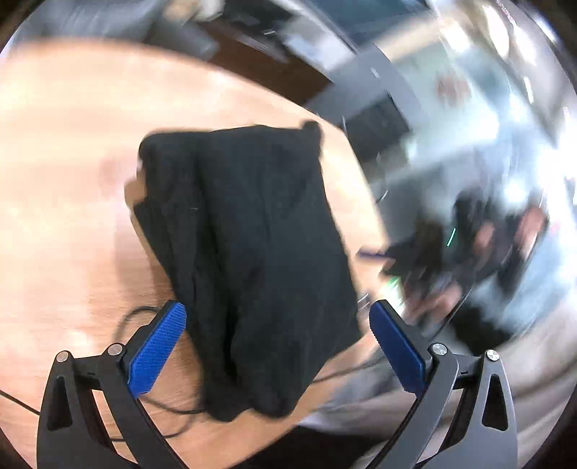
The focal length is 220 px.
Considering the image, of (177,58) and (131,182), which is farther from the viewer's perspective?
(177,58)

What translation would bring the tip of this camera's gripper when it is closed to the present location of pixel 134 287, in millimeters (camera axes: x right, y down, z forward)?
(-144, 16, 53)

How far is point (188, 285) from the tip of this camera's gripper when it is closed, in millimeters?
98

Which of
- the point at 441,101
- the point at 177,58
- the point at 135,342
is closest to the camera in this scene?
the point at 135,342

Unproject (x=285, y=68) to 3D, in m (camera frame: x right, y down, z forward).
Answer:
(0.050, -1.213, 1.270)

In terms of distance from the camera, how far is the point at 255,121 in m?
0.39

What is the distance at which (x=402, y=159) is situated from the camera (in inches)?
62.92

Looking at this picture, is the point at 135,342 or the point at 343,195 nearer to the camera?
the point at 135,342

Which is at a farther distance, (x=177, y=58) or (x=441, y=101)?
(x=441, y=101)

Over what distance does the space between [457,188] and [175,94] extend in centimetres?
186.8

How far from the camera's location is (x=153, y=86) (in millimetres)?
248

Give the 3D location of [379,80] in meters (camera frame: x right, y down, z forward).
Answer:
(0.909, -1.405, 1.488)

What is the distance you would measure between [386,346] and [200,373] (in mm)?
205

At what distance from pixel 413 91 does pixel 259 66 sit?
53.91 inches

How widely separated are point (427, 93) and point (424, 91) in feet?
0.12

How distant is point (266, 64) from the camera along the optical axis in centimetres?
112.1

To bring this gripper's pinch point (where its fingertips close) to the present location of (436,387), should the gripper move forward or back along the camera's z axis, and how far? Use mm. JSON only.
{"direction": "back", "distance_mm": 89}

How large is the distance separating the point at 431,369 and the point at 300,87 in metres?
1.92

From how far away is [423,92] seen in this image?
1328mm

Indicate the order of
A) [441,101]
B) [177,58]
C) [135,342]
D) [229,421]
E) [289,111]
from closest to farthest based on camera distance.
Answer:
[135,342]
[229,421]
[177,58]
[289,111]
[441,101]

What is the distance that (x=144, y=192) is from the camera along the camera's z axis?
21.6 cm

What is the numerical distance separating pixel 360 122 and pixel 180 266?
153.2cm

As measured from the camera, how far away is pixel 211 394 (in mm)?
182

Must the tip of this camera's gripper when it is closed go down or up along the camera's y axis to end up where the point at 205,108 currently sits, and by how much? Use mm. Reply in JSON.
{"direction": "up", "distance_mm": 249}

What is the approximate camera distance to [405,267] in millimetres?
242

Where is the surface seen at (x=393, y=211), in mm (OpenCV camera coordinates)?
(978, -210, 1702)

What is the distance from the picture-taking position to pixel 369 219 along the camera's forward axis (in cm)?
63.8
